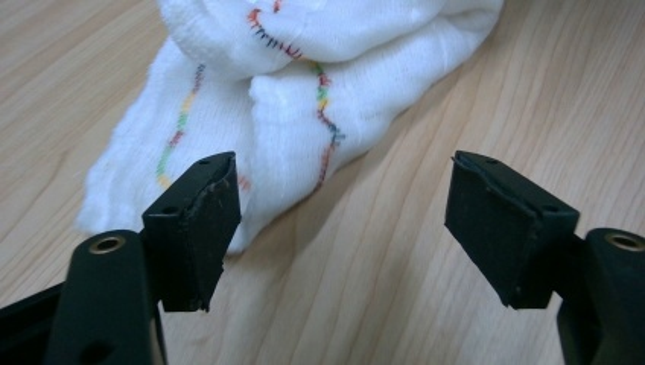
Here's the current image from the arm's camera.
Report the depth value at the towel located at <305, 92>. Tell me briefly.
From the viewpoint of this photo, the towel located at <305, 92> is 5.4 inches away.
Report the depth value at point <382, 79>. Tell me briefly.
From the viewpoint of this photo, point <382, 79> is 5.6 inches away.
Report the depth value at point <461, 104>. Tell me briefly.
From the viewpoint of this photo, point <461, 104> is 6.1 inches away.
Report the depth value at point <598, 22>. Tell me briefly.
From the viewpoint of this photo, point <598, 22> is 7.0 inches away.
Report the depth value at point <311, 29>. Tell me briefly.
From the viewpoint of this photo, point <311, 29> is 5.2 inches away.
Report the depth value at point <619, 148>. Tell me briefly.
From the viewpoint of this photo, point <619, 148> is 5.6 inches away.
